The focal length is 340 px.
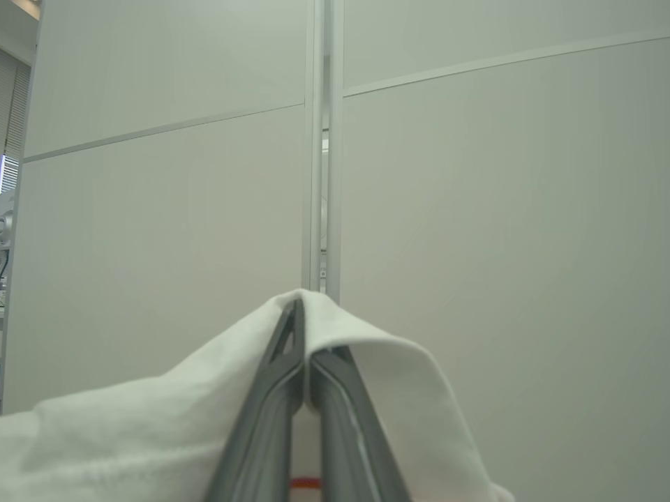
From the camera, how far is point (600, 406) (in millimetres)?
527

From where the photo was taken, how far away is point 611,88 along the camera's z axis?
0.614 m

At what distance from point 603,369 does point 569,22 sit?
23.54 inches

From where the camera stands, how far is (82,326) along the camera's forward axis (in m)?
0.865

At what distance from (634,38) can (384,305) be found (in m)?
0.614

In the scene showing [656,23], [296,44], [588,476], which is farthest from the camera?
[296,44]

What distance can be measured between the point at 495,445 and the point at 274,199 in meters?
0.622

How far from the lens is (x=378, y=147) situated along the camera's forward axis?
72.9 centimetres

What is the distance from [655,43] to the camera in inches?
23.85

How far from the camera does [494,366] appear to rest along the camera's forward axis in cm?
58.4

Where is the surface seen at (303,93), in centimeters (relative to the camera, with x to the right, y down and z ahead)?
(-6.9, -34.0, 76.8)

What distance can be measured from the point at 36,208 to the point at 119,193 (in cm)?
34.5

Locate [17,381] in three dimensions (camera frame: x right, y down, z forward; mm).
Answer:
(-959, 392, 907)

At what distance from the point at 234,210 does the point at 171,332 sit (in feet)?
1.090

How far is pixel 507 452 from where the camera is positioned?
55.2 centimetres

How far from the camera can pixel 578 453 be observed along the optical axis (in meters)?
0.522

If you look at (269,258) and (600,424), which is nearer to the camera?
(600,424)

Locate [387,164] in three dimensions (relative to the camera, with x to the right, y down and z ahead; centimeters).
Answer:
(10.3, -17.2, 71.6)

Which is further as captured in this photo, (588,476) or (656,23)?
(656,23)

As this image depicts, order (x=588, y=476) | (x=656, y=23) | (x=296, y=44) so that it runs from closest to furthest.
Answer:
(x=588, y=476), (x=656, y=23), (x=296, y=44)

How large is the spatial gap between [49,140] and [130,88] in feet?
1.082

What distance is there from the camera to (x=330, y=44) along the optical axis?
789 millimetres

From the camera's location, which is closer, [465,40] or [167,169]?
[465,40]
